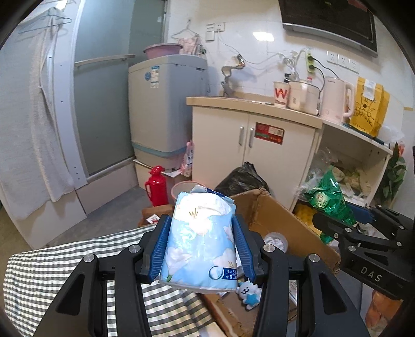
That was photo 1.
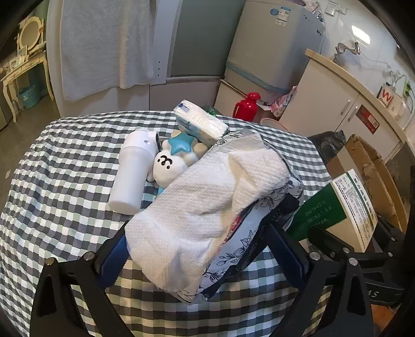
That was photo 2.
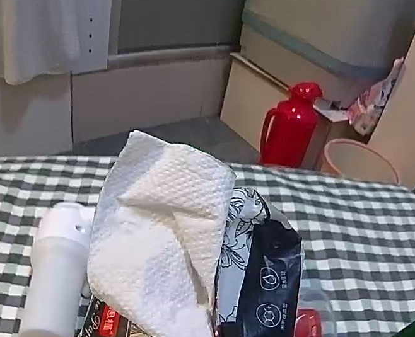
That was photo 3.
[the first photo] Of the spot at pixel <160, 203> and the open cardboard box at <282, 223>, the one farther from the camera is the spot at pixel <160, 203>.
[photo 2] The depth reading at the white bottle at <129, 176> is 0.144 m.
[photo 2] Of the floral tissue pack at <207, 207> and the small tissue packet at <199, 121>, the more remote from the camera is the small tissue packet.
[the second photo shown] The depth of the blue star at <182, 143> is 0.157 m.
